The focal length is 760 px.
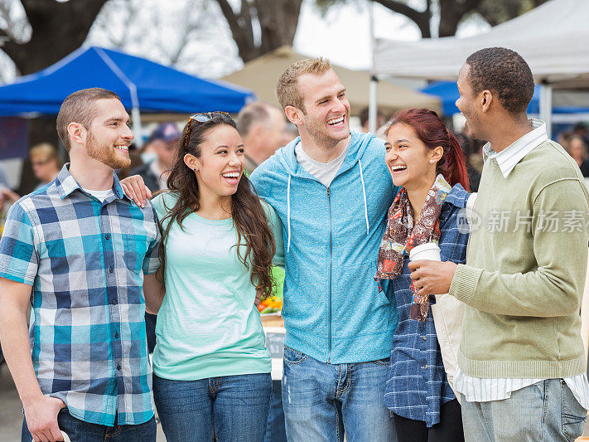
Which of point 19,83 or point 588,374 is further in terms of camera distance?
point 19,83

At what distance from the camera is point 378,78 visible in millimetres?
7162

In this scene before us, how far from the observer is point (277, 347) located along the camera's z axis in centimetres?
408

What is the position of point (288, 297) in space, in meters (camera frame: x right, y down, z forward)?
(-0.02, 0.32, 3.22)

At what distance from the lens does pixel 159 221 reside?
3087mm

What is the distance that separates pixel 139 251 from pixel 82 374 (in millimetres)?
493

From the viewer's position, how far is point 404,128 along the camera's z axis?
9.82 ft

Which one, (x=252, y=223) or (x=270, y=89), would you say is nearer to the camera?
(x=252, y=223)

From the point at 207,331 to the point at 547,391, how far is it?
1288mm

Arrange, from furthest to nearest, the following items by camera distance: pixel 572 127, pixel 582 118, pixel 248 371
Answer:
pixel 572 127 > pixel 582 118 > pixel 248 371

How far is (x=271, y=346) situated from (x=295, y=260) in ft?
3.37

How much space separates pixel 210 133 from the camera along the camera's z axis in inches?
124

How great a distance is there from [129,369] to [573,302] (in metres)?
1.60

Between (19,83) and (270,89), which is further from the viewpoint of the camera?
(270,89)

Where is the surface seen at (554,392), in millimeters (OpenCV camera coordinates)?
(807, 532, 2346)

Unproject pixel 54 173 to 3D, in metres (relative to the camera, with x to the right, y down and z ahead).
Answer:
(-2.62, -0.51, 8.34)

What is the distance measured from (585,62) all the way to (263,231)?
3845mm

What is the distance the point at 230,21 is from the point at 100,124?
1614 centimetres

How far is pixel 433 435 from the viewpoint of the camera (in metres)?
2.85

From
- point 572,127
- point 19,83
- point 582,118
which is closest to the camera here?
point 19,83

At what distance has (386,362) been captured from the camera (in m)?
3.05

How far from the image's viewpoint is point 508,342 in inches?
93.6

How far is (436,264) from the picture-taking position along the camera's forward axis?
2.43m
